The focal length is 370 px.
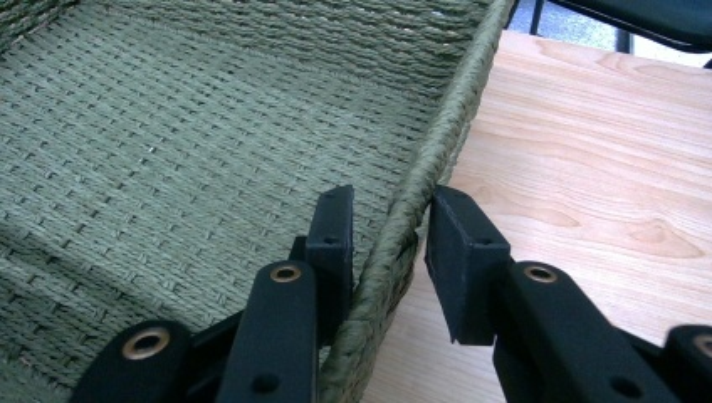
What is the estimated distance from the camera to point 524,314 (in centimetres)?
6.1

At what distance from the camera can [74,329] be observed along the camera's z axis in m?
0.18

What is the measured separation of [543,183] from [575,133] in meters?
0.06

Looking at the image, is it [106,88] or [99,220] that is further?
[106,88]

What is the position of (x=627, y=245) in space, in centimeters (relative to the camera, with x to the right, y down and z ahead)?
(15.8, 2.6, 21.0)

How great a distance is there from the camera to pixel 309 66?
0.922 feet

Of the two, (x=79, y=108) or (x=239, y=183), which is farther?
(x=79, y=108)

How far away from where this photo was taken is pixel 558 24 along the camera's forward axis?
1344 mm

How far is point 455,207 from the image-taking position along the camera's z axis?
8.9 cm

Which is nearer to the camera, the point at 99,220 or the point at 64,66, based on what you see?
the point at 99,220

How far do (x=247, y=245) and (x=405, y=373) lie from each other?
0.11m

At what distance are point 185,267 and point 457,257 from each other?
16.5 centimetres

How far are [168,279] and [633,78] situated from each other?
0.37 meters

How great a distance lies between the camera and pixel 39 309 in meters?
0.18

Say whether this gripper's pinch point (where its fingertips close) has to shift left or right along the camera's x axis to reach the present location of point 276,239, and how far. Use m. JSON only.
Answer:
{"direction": "left", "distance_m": 0.054}

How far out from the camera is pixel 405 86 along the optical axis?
0.26 meters

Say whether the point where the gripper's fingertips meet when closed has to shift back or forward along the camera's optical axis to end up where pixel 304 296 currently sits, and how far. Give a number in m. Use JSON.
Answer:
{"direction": "back", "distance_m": 0.049}

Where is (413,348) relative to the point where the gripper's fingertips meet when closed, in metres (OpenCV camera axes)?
(0.020, 0.066, 0.067)

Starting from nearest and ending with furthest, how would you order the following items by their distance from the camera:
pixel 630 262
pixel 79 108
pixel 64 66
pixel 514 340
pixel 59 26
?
1. pixel 514 340
2. pixel 630 262
3. pixel 79 108
4. pixel 64 66
5. pixel 59 26

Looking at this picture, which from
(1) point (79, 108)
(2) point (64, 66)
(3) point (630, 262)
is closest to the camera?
(3) point (630, 262)

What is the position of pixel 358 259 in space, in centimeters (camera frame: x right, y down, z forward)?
(0.2, 3.2, 19.8)

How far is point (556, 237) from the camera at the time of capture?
0.21m

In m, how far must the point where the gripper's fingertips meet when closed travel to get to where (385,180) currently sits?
0.12

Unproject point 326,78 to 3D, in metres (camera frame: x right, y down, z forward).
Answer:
(-0.022, -0.093, 0.275)

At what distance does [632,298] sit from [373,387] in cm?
14.6

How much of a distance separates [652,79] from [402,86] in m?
0.21

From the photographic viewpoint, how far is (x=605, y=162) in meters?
0.24
